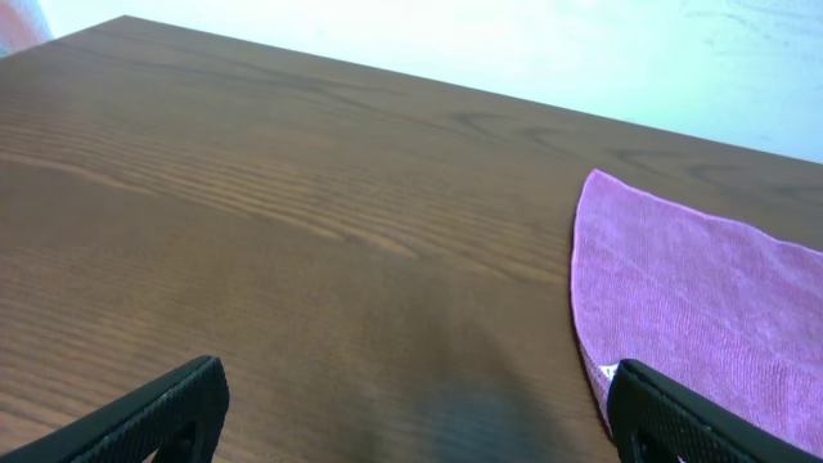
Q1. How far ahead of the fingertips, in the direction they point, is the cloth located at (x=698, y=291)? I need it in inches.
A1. Close to 8.5 inches.

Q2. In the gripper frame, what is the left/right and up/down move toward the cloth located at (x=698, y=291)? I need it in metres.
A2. Move 0.235 metres to the right and 0.122 metres down.

